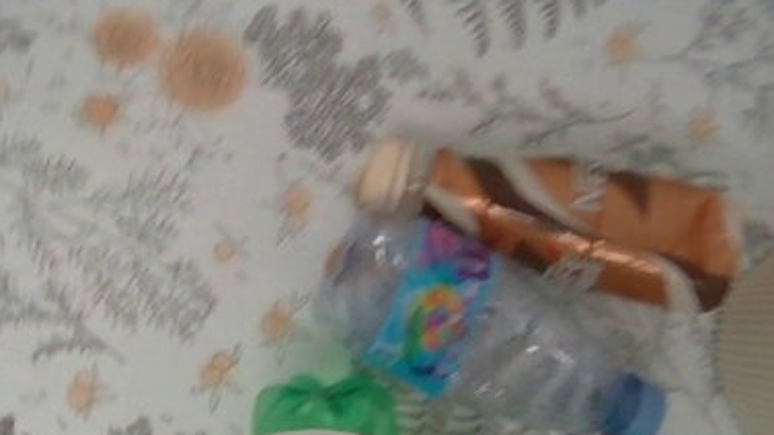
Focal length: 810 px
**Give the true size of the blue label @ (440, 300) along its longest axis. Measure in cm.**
That's around 6.7 cm.

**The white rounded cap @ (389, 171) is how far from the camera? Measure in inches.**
It's 14.4 in away.

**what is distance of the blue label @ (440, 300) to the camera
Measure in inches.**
Roughly 13.4 in.

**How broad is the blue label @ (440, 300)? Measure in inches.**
Roughly 1.4 in.

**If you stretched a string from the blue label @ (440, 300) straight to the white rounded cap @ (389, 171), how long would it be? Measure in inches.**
About 2.5 in, straight-line.

